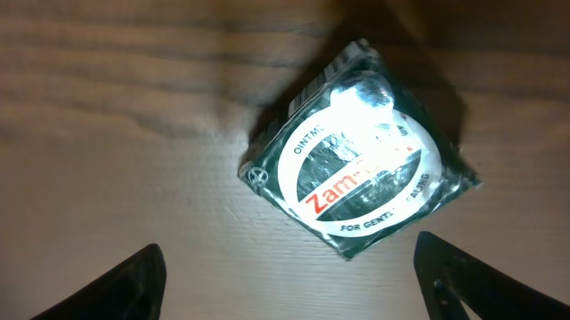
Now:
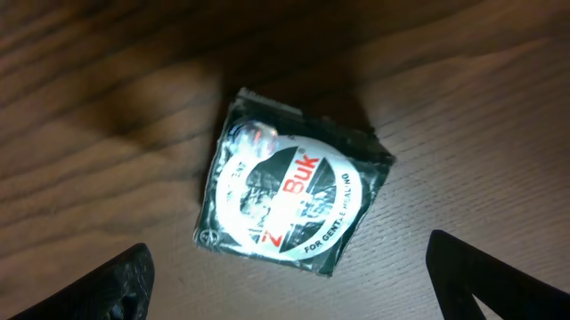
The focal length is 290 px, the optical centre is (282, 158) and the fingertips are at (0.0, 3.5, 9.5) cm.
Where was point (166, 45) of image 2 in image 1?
out of view
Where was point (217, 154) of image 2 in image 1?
[314, 97]
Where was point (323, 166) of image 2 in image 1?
[412, 158]
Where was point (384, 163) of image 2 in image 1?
[471, 181]
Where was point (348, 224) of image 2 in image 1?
[395, 222]
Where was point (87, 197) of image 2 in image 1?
[137, 79]
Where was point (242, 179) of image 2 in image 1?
[323, 134]
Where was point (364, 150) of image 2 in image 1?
[461, 161]
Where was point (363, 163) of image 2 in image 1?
[452, 172]
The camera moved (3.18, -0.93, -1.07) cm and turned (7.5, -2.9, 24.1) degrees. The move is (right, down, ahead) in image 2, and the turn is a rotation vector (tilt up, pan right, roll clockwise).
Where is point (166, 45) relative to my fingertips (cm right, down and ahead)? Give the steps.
Match in image 1: out of view, so can't triangulate
Depth ≈ 10.7 cm
Right of the camera = (x - centre x) · depth / focal length = (166 - 282) · 10.7 / 290 = -4.3 cm
Down from the camera = (y - centre y) · depth / focal length = (45 - 158) · 10.7 / 290 = -4.2 cm
From the fingertips = (right, down, depth) - fingertips = (-4.3, -4.2, 10.7) - (0.0, 3.5, 9.5) = (-4.3, -7.7, 1.2) cm
Between the fingers? no
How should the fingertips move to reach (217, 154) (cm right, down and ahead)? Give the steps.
Match in image 1: (314, 97)
Lens distortion: small
Without the rotation = (314, 97) rotated by (-7.5, 2.9, -24.1) degrees = (308, 124)
Parallax in x = 308 - 217 = 91 px
Pixels from centre = 308 - 282 = 26 px
Depth = (focal length · move right - pixels from centre · move ahead) / parallax = (290 · 3.18 - 26 · (-1.07)) / 91 = (922.2 - (-27.82)) / 91 = 950.02 / 91 = 10.4 cm
Right of the camera = (x - centre x) · depth / focal length = (217 - 282) · 10.4 / 290 = -2.3 cm
Down from the camera = (y - centre y) · depth / focal length = (154 - 158) · 10.4 / 290 = -0.1 cm
From the fingertips = (right, down, depth) - fingertips = (-2.3, -0.1, 10.4) - (0.0, 3.5, 9.5) = (-2.3, -3.6, 0.9) cm
Between the fingers? no
